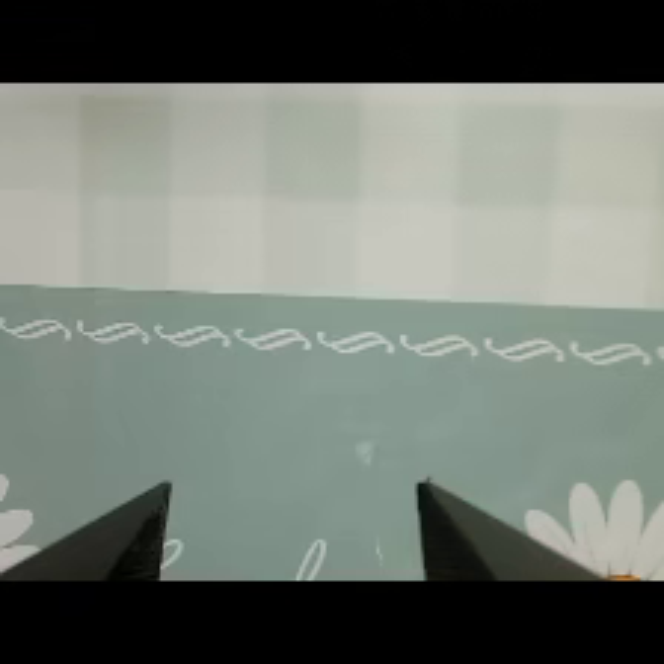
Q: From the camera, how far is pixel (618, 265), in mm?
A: 284 millimeters
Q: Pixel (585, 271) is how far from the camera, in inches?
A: 11.2 inches
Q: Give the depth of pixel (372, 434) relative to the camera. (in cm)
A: 30.0 centimeters
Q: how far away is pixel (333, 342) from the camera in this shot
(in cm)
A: 29.6 centimeters
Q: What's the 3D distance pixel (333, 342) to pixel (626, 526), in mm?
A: 151 millimeters
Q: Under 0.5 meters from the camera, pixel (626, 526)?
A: yes
